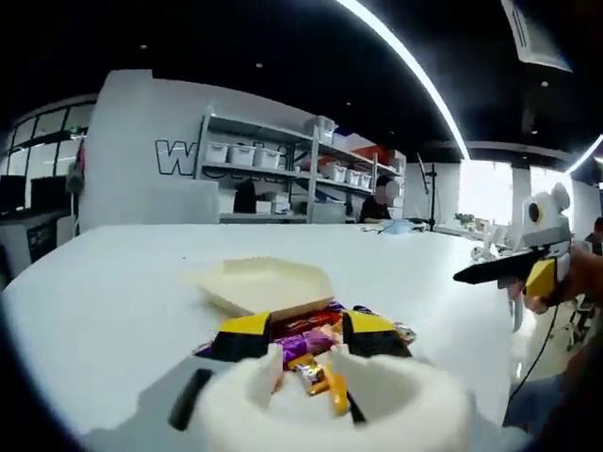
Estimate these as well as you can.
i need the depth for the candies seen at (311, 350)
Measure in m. 0.168
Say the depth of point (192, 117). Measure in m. 2.015
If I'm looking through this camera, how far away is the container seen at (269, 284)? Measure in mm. 335
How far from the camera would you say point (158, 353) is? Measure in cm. 12.7
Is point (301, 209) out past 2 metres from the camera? yes
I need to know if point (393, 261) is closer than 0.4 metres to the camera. no
